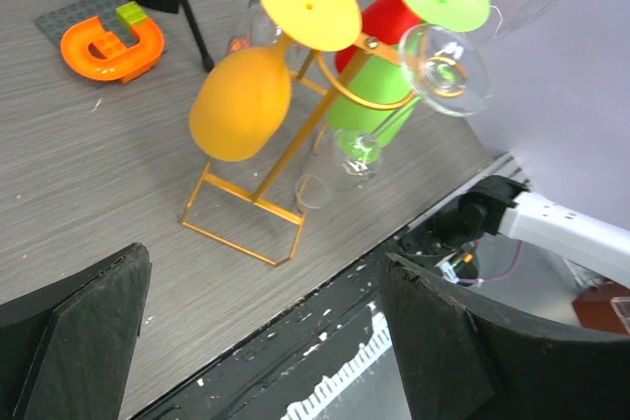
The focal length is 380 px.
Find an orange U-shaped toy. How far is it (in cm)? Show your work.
Location: (120, 63)
Opposite edges: (70, 66), (159, 28)
Size in the image = √((159 − 70)² + (66 − 28)²) = 97 px
True size ≈ 14.1 cm
Depth = focal length × true size ÷ size in the image = 380 × 14.1 ÷ 97 = 55.2 cm
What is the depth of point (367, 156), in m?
0.374
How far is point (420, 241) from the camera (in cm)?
63.9
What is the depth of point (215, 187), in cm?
54.3
